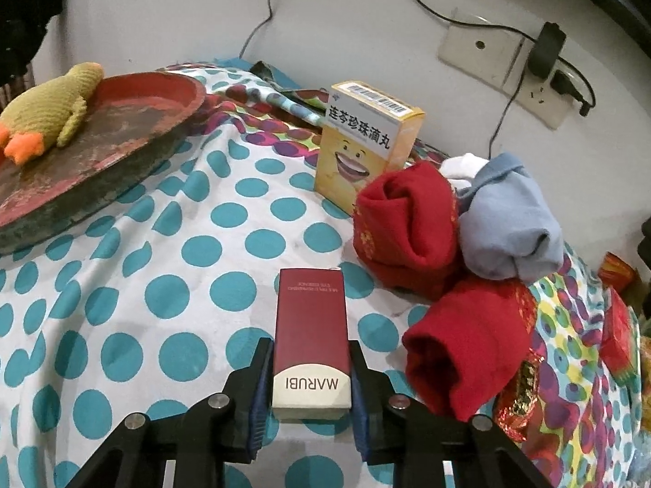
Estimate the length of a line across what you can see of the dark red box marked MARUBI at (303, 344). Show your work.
True size ~ 2.8 cm
Edge pixels: (274, 344), (348, 344)
Size in the image = 348 - 274 = 74 px
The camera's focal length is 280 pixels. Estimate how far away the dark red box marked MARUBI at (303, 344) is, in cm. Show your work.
Distance from the camera = focal length * true size / size in the image = 280 * 2.8 / 74 = 10.6 cm
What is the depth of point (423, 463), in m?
0.05
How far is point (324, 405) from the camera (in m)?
0.09
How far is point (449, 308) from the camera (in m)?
0.12
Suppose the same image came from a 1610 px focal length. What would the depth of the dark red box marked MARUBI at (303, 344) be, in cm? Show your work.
Distance from the camera = focal length * true size / size in the image = 1610 * 2.8 / 74 = 60.9 cm
